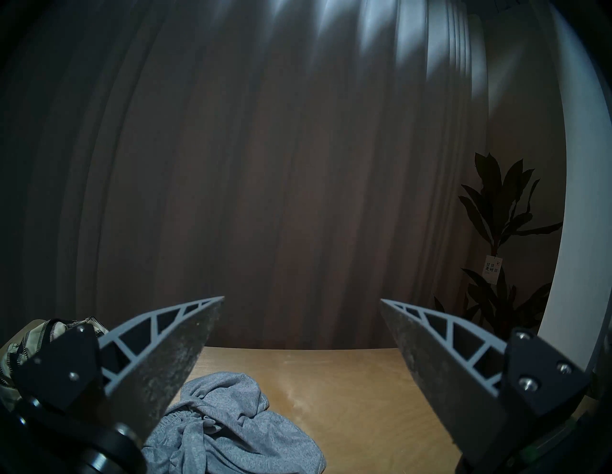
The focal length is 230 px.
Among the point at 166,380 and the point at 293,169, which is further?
the point at 293,169

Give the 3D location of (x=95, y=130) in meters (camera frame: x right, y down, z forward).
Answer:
(-0.749, -0.383, 0.700)

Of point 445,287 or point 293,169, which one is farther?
point 445,287

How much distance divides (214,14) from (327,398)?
1.35 m

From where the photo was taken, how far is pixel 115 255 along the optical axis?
2.539ft

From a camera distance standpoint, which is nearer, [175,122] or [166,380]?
[166,380]

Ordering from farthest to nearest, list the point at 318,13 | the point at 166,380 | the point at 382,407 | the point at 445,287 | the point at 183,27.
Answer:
the point at 445,287 > the point at 318,13 > the point at 183,27 > the point at 382,407 > the point at 166,380

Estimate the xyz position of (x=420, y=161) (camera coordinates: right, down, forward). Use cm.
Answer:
(60.7, -38.1, 114.3)

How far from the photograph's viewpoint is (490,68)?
130.3 centimetres

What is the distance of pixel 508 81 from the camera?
119.2 cm

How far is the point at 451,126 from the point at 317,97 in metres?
0.80

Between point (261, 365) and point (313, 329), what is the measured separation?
710 millimetres

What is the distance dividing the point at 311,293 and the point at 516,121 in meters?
1.62

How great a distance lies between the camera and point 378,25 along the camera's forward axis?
102.3 cm

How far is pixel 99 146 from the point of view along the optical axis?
706 mm

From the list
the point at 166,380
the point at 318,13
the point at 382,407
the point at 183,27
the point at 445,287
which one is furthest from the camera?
the point at 445,287

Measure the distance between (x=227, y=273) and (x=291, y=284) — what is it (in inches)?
11.07

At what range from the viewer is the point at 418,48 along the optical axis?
1.10 metres

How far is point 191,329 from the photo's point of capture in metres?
0.09

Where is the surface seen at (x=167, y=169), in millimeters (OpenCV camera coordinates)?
(-509, -248, 832)

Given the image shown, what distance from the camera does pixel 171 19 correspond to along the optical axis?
2.428 feet

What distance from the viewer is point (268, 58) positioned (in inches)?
36.23

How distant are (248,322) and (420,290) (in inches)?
35.35
